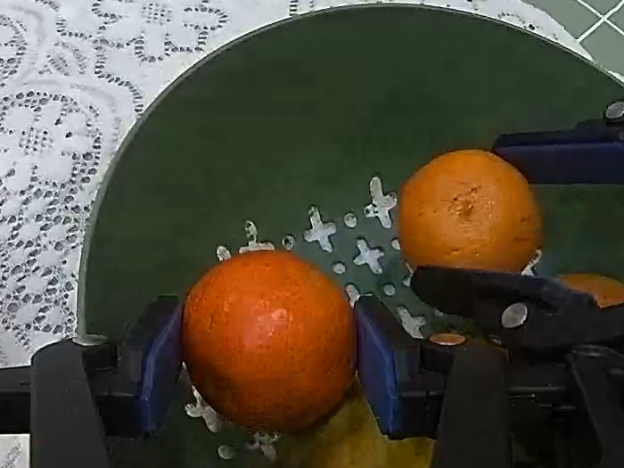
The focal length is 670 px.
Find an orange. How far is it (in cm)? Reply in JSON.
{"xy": [269, 333], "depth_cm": 13.3}
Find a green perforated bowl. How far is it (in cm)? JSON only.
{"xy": [289, 141], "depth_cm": 22.7}
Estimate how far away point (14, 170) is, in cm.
25.8
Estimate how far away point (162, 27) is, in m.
0.320
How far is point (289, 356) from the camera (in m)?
0.132
